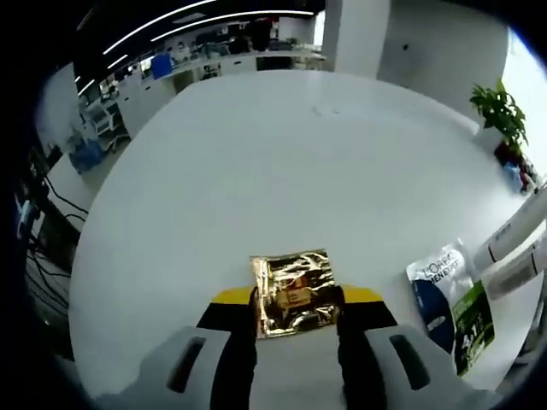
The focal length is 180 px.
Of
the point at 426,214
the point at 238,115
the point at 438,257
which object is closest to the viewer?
the point at 438,257

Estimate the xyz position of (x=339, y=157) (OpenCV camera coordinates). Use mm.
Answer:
(65, -71, 230)

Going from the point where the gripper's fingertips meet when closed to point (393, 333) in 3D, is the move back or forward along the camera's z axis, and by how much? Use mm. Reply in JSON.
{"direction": "back", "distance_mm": 70}

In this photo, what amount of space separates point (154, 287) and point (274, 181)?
169 millimetres

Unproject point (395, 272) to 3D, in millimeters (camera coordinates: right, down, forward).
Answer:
(94, 56, 138)

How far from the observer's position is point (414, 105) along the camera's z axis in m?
0.492

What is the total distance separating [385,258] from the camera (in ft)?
0.481

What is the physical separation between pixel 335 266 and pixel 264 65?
3182 mm

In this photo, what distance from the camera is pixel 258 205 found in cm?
17.8

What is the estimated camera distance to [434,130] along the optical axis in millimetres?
361

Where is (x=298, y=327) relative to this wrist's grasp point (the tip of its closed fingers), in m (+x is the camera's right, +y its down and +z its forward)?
(0.008, 0.034, -0.013)

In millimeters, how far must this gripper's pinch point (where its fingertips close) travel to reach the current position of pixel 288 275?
11

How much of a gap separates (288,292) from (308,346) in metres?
0.046

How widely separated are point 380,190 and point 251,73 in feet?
2.457

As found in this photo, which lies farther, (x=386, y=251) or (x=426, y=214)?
(x=426, y=214)

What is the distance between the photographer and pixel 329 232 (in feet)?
0.532

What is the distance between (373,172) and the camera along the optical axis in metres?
0.216

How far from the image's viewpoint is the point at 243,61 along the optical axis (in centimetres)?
140.8

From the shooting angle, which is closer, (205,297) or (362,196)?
(205,297)

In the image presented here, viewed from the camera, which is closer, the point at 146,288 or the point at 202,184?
the point at 146,288

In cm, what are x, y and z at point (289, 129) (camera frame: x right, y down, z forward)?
(-0.4, -13.1, 27.2)

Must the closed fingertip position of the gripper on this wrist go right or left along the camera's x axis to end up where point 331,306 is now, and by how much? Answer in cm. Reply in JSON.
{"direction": "right", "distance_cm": 3.3}

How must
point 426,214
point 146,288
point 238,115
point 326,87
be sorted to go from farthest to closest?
point 326,87 → point 238,115 → point 426,214 → point 146,288

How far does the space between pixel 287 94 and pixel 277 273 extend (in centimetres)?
42.8

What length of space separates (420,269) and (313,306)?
11.1cm

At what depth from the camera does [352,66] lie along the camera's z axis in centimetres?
176.1

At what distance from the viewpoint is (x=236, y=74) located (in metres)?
0.614
